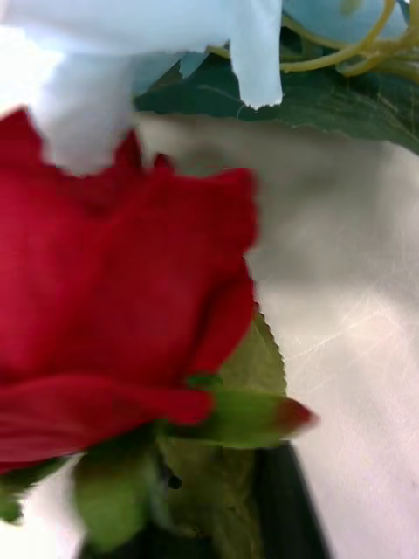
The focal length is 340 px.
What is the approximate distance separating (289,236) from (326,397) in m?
0.053

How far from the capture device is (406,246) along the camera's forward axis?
4.49 inches

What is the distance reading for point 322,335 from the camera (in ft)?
0.362

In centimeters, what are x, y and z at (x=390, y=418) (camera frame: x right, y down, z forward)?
(5.8, 4.4, 10.8)

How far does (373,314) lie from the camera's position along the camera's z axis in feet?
0.366

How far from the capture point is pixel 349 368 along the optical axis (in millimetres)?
109

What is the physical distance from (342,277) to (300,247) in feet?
0.055

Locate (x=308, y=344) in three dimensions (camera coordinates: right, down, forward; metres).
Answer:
(0.032, 0.021, 0.110)

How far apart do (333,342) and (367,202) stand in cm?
4.9

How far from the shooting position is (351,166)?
117 mm

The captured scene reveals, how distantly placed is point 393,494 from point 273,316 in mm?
66

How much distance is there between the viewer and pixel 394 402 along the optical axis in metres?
0.106

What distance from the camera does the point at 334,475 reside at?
0.105 m

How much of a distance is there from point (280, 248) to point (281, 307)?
0.063 feet

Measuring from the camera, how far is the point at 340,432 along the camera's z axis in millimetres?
107

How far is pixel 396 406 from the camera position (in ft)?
0.349

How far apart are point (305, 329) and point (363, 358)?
0.068 ft

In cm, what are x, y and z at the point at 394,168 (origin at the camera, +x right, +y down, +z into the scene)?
(6.5, -3.9, 11.7)
